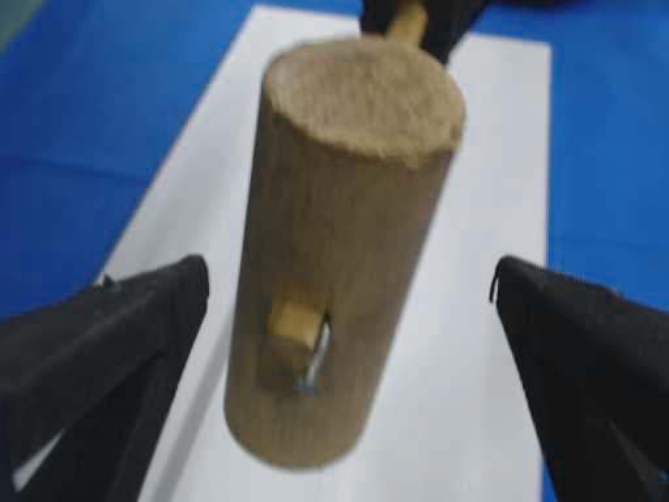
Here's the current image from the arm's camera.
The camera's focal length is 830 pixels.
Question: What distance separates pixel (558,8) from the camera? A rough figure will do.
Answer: 26 in

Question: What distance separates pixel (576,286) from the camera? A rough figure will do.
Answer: 5 in

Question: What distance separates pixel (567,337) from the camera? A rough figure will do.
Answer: 5 in

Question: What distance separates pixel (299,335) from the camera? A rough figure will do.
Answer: 7 in

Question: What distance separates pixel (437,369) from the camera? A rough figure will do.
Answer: 15 in

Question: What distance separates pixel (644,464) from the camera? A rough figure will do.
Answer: 5 in

